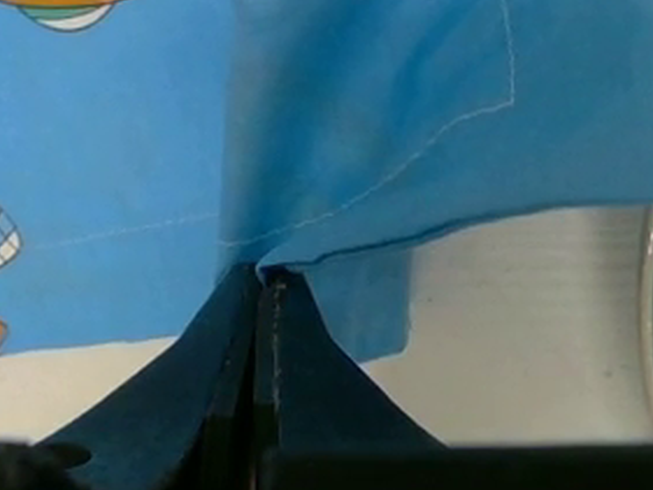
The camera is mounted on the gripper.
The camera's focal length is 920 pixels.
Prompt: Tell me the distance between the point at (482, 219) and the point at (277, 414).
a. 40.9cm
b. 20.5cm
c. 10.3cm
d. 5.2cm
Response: c

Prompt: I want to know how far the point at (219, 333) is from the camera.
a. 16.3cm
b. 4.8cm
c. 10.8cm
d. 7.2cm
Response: c

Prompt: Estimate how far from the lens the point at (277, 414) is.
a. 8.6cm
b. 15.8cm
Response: a

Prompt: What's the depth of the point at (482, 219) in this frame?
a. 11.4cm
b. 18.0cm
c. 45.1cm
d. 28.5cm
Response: b

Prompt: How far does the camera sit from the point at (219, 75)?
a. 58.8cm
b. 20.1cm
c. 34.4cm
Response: b

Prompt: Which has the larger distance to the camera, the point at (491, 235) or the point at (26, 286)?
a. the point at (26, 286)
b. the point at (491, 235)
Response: a

